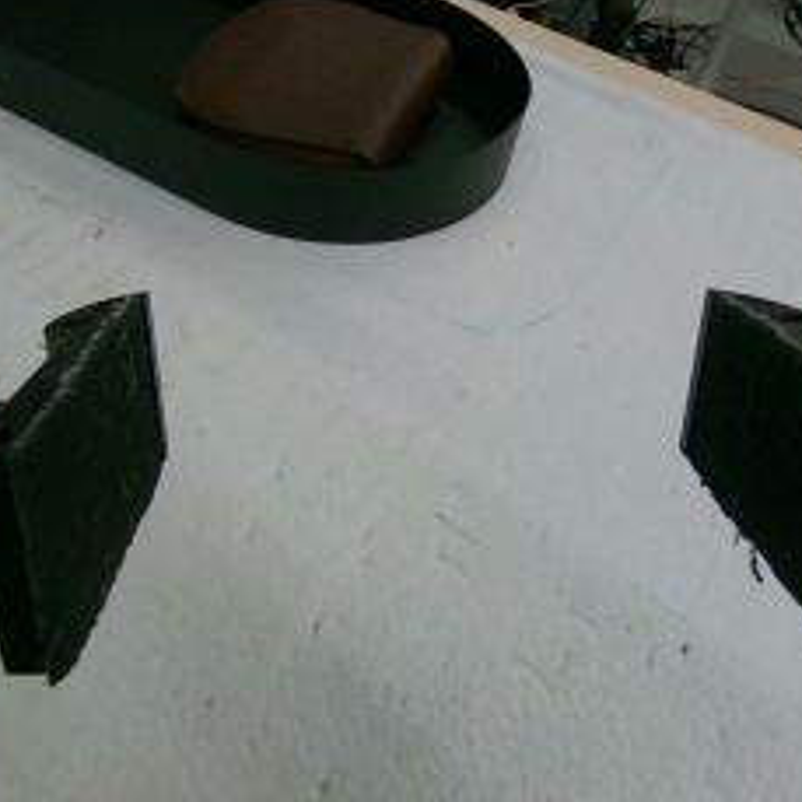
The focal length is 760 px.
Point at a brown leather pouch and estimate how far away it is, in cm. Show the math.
Pixel: (316, 78)
Opposite edges: (204, 44), (425, 114)
Size in pixels = √((425 − 204)² + (114 − 44)²) = 232 px
Real size ≈ 8.7 cm
Distance from the camera = focal length × real size ÷ size in pixels = 760 × 8.7 ÷ 232 = 28.5 cm
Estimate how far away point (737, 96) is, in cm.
183.6
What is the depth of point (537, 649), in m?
0.171
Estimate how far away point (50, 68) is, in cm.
26.2
